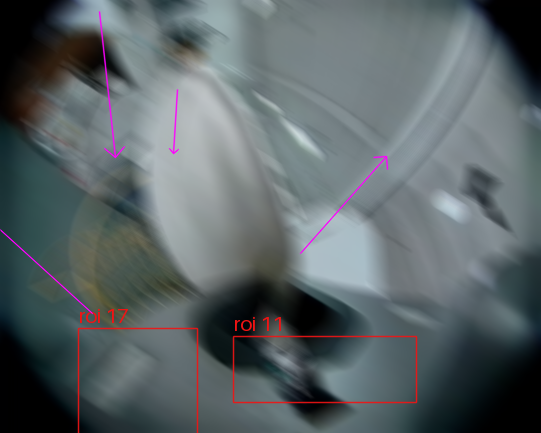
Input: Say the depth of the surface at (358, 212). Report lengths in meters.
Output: Roughly 3.30 m from the viewpoint.
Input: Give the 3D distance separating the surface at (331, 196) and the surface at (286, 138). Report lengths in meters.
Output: It's about 2.69 m.
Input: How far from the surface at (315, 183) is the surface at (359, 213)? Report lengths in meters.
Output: Around 1.58 m.
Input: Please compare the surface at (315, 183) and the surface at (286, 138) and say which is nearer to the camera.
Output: The surface at (315, 183).
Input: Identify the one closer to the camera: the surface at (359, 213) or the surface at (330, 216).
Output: The surface at (330, 216) is in front.
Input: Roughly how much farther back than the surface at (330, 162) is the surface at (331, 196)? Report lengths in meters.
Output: by 0.46 m
